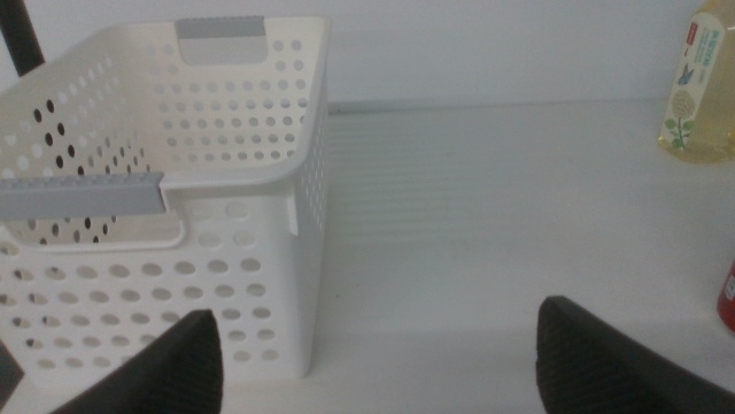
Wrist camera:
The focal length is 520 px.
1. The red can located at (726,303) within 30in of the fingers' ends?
Yes.
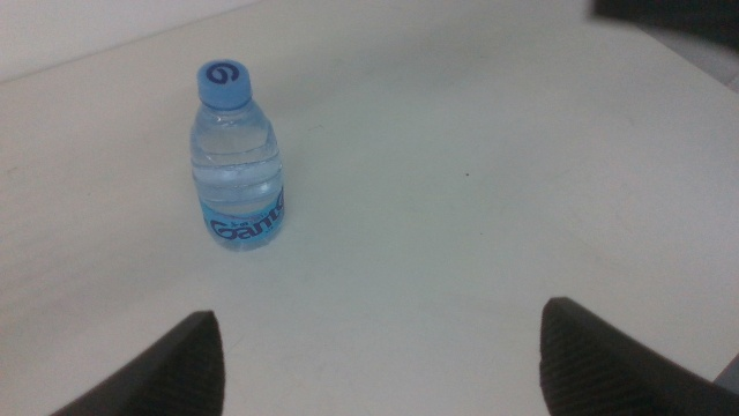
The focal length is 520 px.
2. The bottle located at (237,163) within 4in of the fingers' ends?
No.
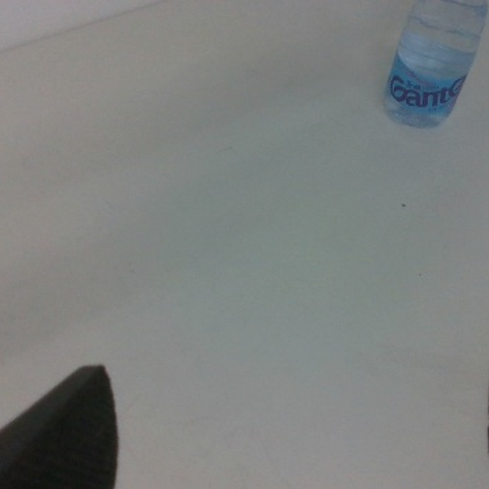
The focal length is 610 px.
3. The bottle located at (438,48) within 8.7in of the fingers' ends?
No.
